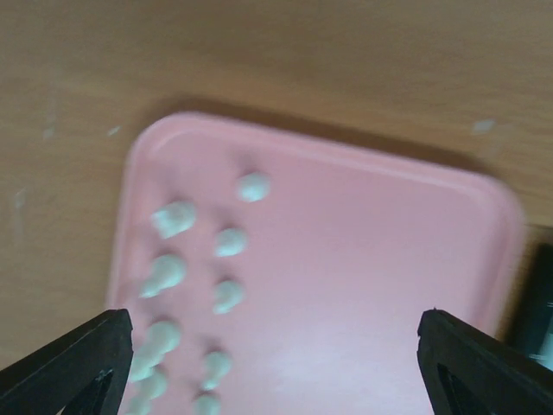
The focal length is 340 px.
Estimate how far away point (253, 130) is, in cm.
18.8
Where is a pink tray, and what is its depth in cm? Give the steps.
Position in the image: (367, 238)
Opposite edges: (115, 252), (498, 320)
Size in pixels = √((498 - 115)² + (320 - 252)²) = 389 px
Physical size ≈ 23.5 cm
Distance from the camera = focal length × physical size / size in pixels = 340 × 23.5 / 389 = 20.5 cm
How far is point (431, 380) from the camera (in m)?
0.086
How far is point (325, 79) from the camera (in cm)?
18.8
